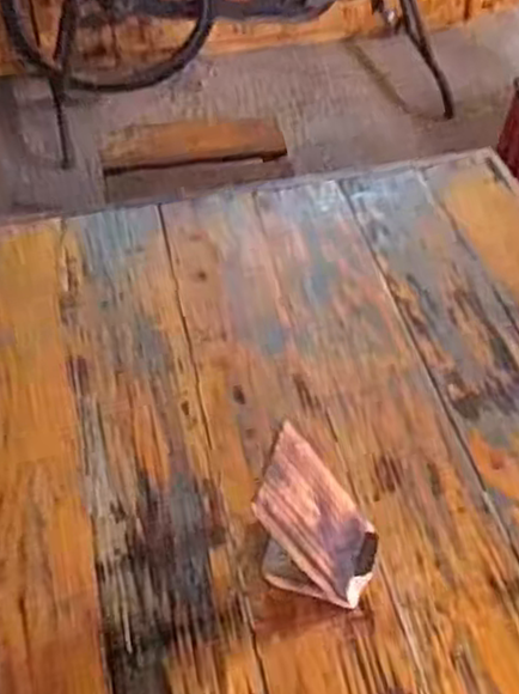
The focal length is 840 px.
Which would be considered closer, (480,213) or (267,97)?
(480,213)

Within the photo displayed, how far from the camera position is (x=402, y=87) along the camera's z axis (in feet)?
6.89

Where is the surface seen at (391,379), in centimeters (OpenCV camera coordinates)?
(13.6, 3.3, 87.1)

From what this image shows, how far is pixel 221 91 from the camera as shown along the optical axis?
2.16m

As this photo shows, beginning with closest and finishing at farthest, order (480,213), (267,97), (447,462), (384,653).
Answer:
(384,653)
(447,462)
(480,213)
(267,97)

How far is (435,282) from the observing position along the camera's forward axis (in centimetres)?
95.4

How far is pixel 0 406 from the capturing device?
855mm

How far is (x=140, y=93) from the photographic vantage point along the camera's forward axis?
209.0cm

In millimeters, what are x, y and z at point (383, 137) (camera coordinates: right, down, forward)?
(306, -518, 2026)

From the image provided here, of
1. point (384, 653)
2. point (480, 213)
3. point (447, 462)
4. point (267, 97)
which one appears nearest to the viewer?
point (384, 653)

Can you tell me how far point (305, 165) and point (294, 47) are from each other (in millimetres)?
459

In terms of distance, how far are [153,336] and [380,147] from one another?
127.3 cm

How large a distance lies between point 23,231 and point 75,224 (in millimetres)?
65

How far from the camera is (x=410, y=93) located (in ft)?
6.85

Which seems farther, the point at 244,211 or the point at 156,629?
the point at 244,211

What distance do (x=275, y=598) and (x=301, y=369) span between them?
23.9cm

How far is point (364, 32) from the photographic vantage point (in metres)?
2.31

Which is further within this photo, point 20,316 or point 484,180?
point 484,180

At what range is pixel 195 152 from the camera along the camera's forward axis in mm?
1343

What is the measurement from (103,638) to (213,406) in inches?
9.12

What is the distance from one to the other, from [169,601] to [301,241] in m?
0.44

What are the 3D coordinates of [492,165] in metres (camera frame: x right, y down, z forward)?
(0.307, -0.238, 1.076)

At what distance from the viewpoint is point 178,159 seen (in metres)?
1.34
